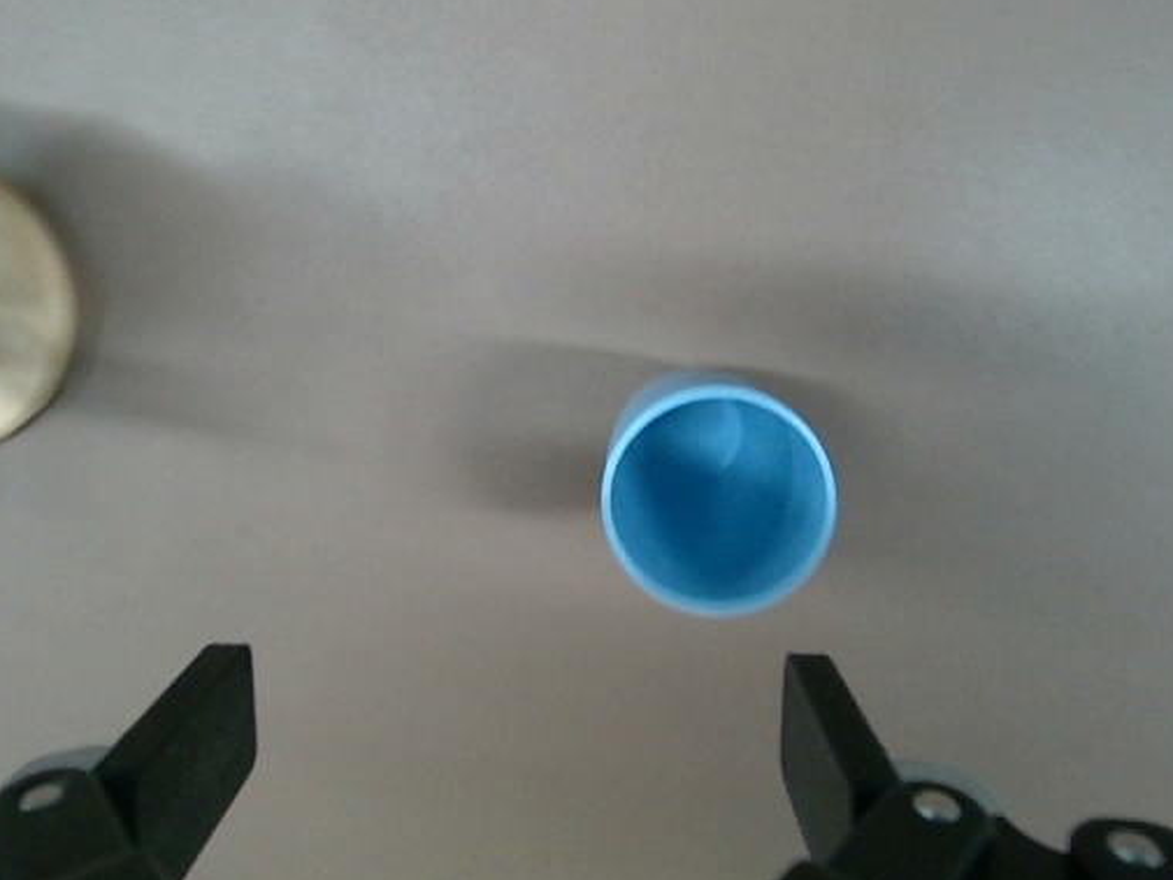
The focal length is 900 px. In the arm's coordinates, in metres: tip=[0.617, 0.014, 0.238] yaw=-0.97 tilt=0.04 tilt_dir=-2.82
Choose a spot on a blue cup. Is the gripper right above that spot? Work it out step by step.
Blue cup: pixel (721, 495)
Where the gripper would land: (559, 433)
Offset right in the image: about 0.071 m
Offset up in the image: about -0.027 m
Image right, in the arm's axes = (cos(yaw), sin(yaw)) = (cos(-0.97), sin(-0.97)) = (0.565, -0.825)
Image up, in the arm's axes = (-sin(yaw), cos(yaw)) = (0.825, 0.565)
Move = offset right * image right + offset up * image up = 0.071 * (0.565, -0.825) + (-0.027) * (0.825, 0.565) = (0.018, -0.074) m
New position = tip + move = (0.617, 0.014) + (0.018, -0.074) = (0.635, -0.060) m
Length of the move = sqrt(0.018^2 + (-0.074)^2) = 0.076 m
Lined up (within 0.02 m)? 0.076 >= 0.02, so no
